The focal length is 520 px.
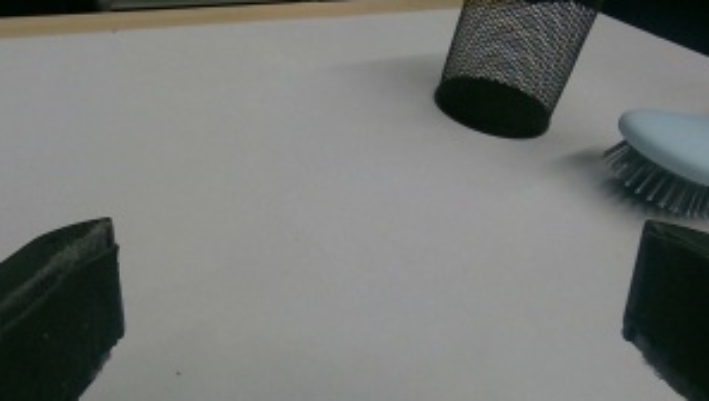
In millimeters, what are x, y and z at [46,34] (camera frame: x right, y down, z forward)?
(-233, -126, 379)

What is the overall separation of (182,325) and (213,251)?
0.04 m

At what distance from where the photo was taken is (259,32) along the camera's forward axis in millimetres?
427

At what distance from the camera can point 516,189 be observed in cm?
30.6

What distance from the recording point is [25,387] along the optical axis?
0.194 ft

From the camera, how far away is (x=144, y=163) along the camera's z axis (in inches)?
10.26

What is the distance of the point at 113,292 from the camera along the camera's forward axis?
0.08m

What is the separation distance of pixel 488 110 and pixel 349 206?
136 mm

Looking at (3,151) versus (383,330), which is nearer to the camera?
(383,330)

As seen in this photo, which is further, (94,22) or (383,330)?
(94,22)

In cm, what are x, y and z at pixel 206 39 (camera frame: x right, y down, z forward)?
(-11.5, -12.5, 39.7)

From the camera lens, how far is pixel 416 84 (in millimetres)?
400

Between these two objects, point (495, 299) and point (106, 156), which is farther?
point (106, 156)

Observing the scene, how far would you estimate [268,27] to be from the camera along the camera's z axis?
0.44 metres

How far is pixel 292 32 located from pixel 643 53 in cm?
38.5

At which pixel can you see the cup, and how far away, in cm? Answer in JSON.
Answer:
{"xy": [519, 34], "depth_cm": 31.6}

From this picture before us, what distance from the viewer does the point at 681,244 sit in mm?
81

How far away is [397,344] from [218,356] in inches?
2.64
